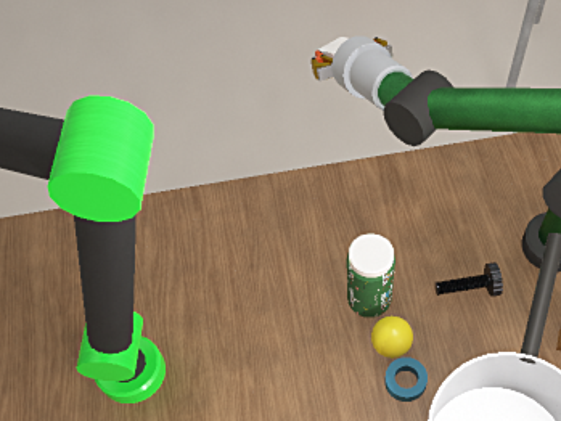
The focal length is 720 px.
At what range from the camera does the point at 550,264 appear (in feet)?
2.877

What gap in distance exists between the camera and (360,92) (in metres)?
1.025

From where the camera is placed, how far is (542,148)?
1.144 meters

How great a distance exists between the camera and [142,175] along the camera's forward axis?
57.9 centimetres

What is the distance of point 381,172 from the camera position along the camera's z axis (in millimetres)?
1144

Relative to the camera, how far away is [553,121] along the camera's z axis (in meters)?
0.799

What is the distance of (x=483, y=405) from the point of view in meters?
0.918
